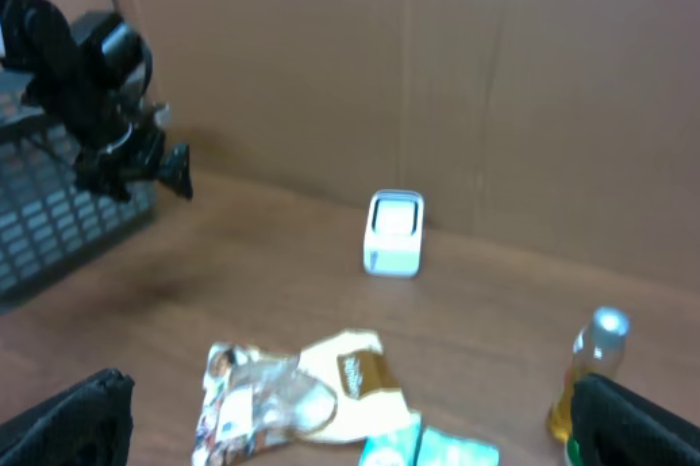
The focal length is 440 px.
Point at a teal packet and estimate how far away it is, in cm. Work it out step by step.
Position in the image: (388, 457)
Edges: (365, 445), (416, 445)
Apparent size = 416 - 365 = 51 px
Actual size ≈ 5.2 cm
Distance = focal length * actual size / apparent size = 440 * 5.2 / 51 = 44.9 cm
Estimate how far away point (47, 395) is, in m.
0.533
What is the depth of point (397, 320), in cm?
62.8
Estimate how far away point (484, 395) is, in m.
0.521
